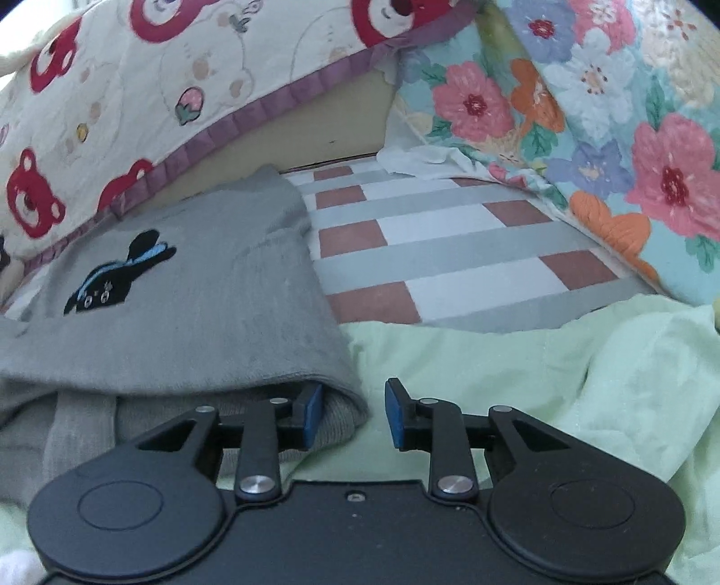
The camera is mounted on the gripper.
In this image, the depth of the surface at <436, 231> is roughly 13.4 inches.
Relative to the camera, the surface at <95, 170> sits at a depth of 20.8 inches.
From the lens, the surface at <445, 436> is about 3.0 inches away.
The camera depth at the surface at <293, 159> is 23.8 inches.
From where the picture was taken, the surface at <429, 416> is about 3.7 inches away.
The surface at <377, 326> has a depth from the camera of 8.6 inches.
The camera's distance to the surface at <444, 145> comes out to 20.9 inches.
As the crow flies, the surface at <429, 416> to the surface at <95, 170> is 32.1 inches.
